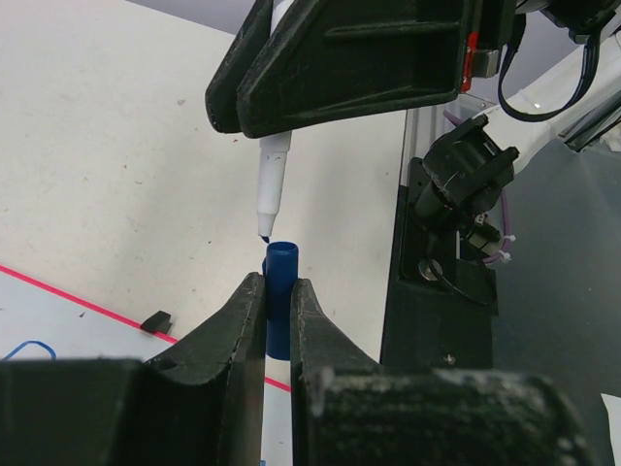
How far does the spot at pixel (103, 241) lie from the point of view of this shot? Measure in cm.
Answer:
43.9 centimetres
The spot at pixel (558, 198): less than 100 centimetres from camera?
Answer:
Yes
So how far away from us is the spot at pixel (435, 208) in this picture? Measure in cm.
Answer:
50.7 centimetres
Is the spot at pixel (418, 344) in excess of 30 centimetres from the lens?
Answer:
Yes
Who's farther from the camera here, the spot at pixel (407, 242) or the spot at pixel (342, 55)?
Answer:
The spot at pixel (407, 242)
I'd like the distance from the camera to the spot at pixel (278, 342). Measure in cm.
Answer:
13.9 centimetres
